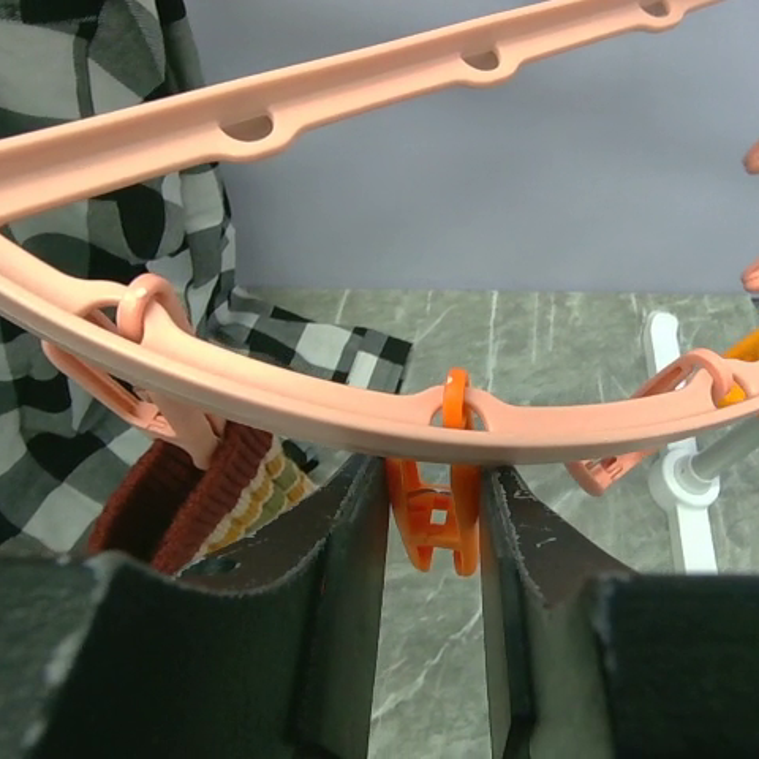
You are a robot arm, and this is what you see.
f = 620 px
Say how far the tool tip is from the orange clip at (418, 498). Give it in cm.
1.7 cm
